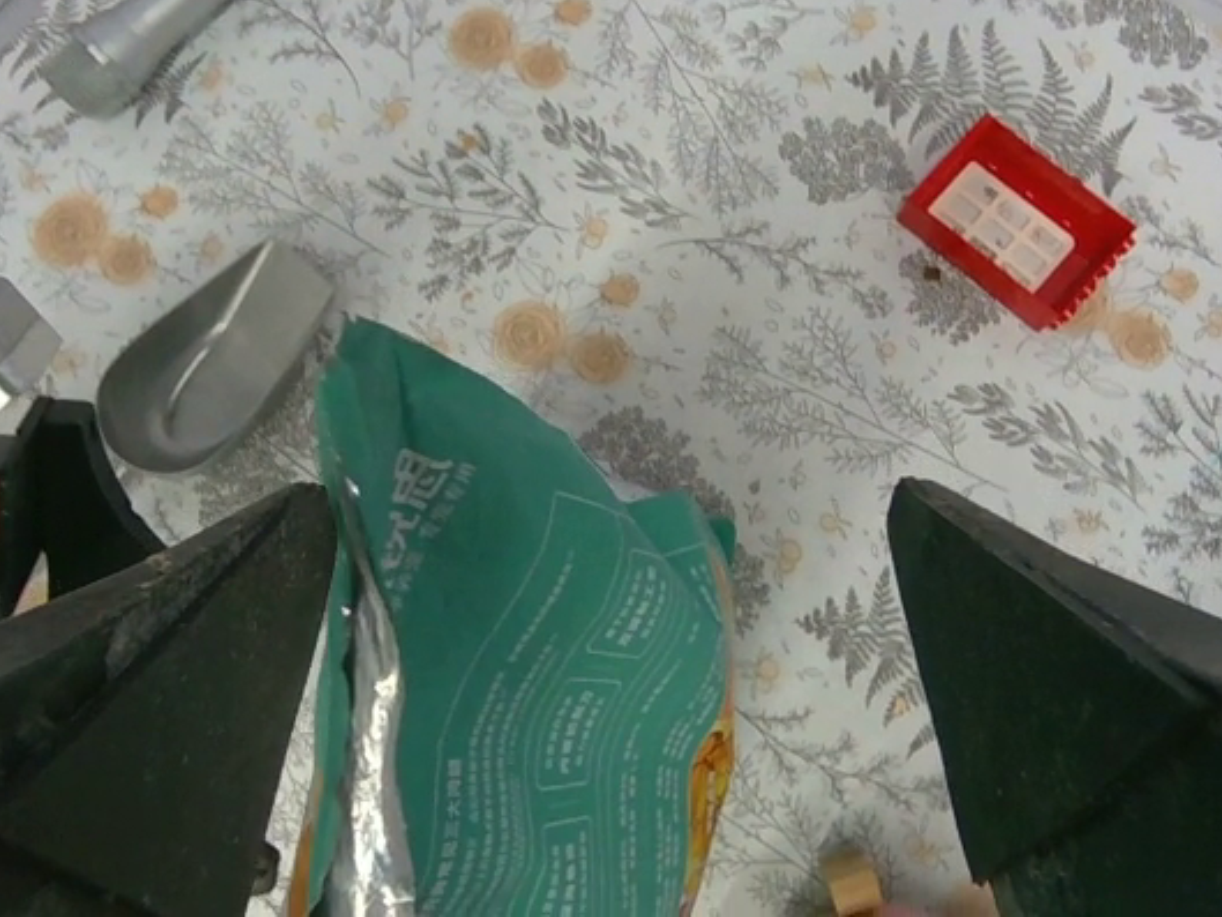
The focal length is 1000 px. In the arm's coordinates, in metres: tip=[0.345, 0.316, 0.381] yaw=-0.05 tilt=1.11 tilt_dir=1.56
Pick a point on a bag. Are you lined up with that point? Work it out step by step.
Bag: pixel (527, 684)
Where the gripper would land, going straight down: (649, 545)
Offset right in the image ≈ -0.029 m
Offset up in the image ≈ -0.036 m
Image right, in the arm's axes = (cos(yaw), sin(yaw)) = (cos(-0.05), sin(-0.05)) = (0.999, -0.050)
Image up, in the arm's axes = (-sin(yaw), cos(yaw)) = (0.050, 0.999)
Move = offset right · image right + offset up · image up = -0.029 · (0.999, -0.050) + (-0.036) · (0.050, 0.999) = (-0.031, -0.035) m
New position = tip + move = (0.345, 0.316) + (-0.031, -0.035) = (0.314, 0.281) m
Length of the move = √((-0.031)² + (-0.035)²) = 0.047 m
Lined up (within 0.02 m)? 0.047 ≥ 0.02, so no
